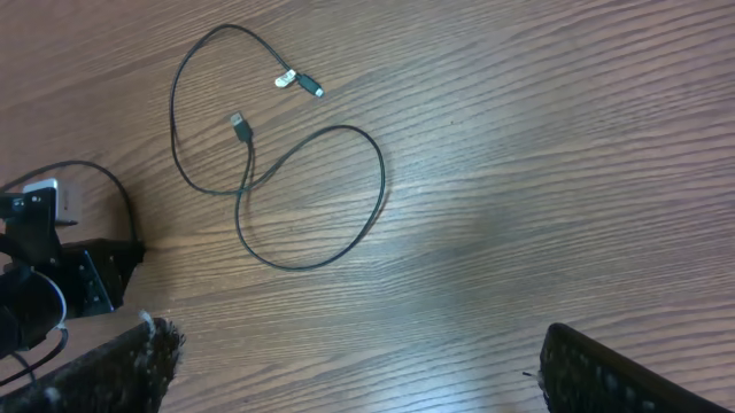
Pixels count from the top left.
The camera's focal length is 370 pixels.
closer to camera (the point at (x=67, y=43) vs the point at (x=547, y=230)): The point at (x=547, y=230)
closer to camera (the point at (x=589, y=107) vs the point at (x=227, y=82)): The point at (x=589, y=107)
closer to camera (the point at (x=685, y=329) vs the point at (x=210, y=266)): The point at (x=685, y=329)
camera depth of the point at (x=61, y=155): 46.0 centimetres
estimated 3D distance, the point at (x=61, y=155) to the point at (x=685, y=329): 70.2 centimetres
